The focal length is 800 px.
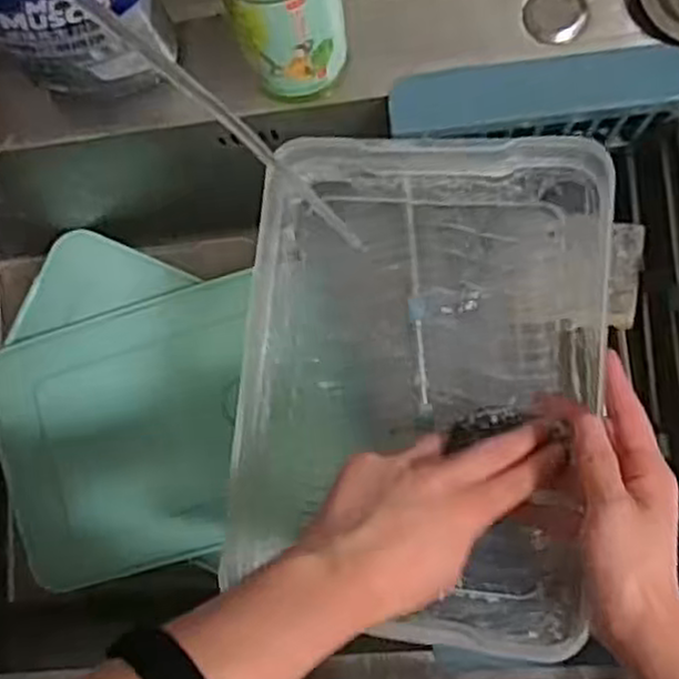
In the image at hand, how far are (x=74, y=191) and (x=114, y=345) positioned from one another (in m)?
0.143

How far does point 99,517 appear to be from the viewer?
66.4cm

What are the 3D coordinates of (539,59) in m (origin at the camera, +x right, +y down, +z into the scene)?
(0.130, -0.183, 0.544)

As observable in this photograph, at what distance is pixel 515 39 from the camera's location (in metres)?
0.542

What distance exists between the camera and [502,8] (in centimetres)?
54.0

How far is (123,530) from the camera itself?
66.6cm

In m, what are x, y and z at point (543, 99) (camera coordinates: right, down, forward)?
(0.134, -0.159, 0.551)

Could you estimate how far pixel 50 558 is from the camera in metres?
0.655

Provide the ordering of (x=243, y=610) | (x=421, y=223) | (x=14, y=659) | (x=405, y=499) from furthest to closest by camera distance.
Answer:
(x=14, y=659), (x=421, y=223), (x=405, y=499), (x=243, y=610)

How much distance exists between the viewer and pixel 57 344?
2.239 ft

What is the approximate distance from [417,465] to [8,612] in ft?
1.463

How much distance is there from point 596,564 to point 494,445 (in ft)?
0.282

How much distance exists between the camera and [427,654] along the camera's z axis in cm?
47.7

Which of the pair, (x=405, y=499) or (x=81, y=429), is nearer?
(x=405, y=499)

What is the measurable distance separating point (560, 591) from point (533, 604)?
17mm

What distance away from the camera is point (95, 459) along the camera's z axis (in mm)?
672

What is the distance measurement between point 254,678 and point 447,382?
0.738 feet

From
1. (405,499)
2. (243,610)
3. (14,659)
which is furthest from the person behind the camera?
(14,659)

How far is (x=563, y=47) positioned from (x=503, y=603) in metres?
0.355

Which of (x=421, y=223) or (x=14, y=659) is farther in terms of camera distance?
(x=14, y=659)

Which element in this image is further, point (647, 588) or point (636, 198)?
point (636, 198)

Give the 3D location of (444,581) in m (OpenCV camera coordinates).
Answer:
(0.053, 0.126, 0.410)

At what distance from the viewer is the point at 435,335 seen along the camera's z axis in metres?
0.513
